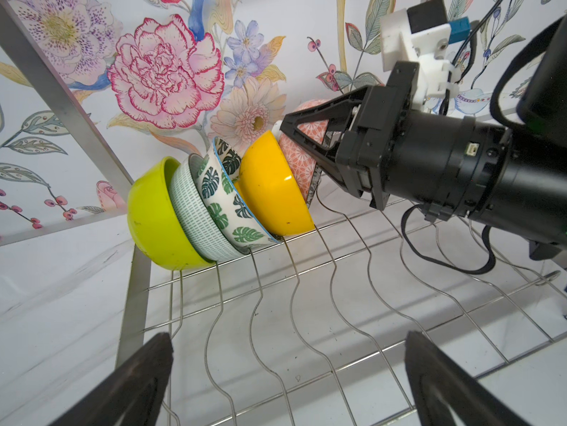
To come in line with the gripper, the leaf-print bowl located at (231,213) has to travel across the image to the right.
Measured from the gripper's fingertips, the farther of the lime-yellow bowl located at (157,231) and the dish rack located at (233,310) is the dish rack.
Vertical direction of the dish rack located at (233,310) from the leaf-print bowl located at (231,213) in the frame: down
